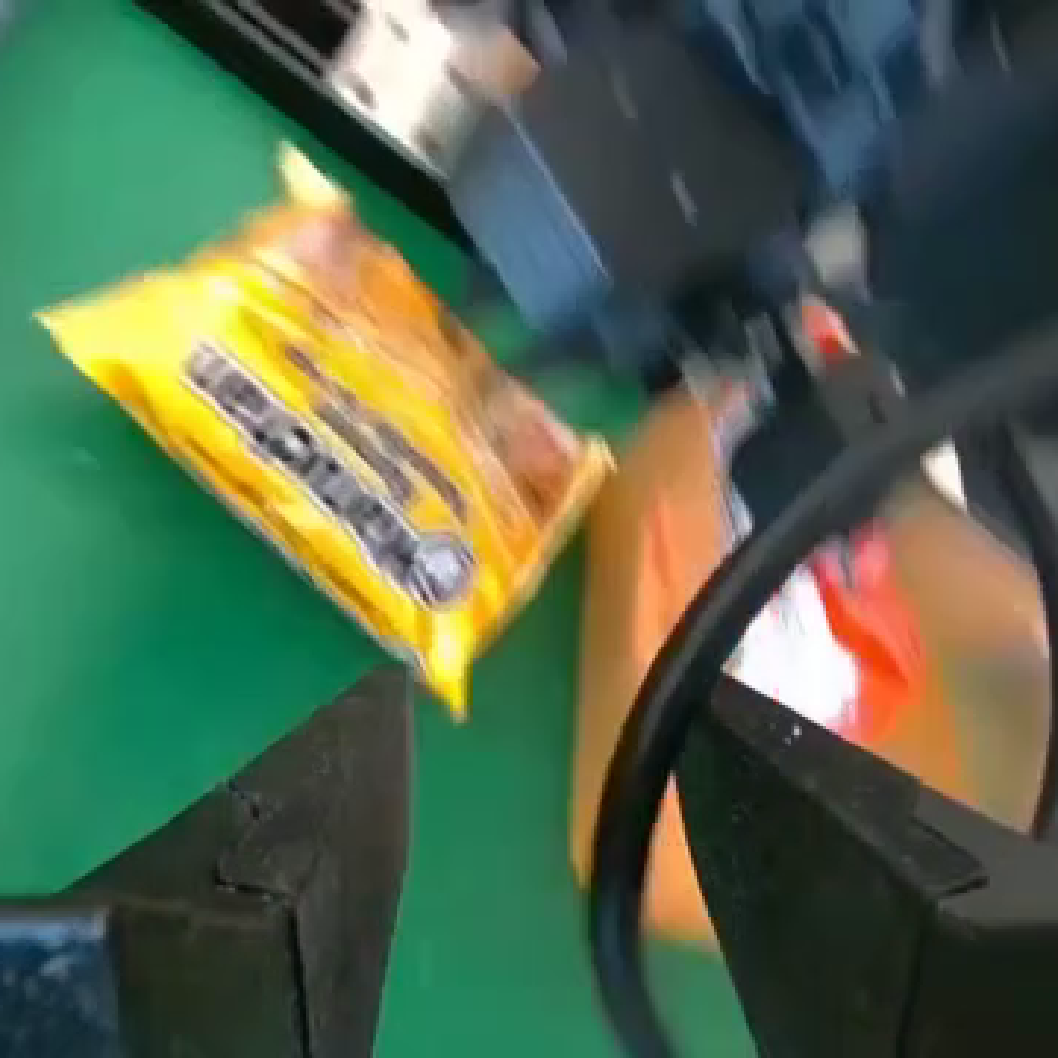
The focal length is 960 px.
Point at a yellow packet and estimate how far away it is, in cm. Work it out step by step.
Pixel: (362, 456)
Opposite edges: (186, 259), (536, 586)
Size in pixels = sqrt((536 - 186)**2 + (586 - 259)**2) = 479 px
Real size ~ 13.0 cm
Distance = focal length * real size / size in pixels = 960 * 13.0 / 479 = 26.1 cm
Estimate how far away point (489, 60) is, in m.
0.405
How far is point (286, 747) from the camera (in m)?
0.082
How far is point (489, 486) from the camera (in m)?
0.271
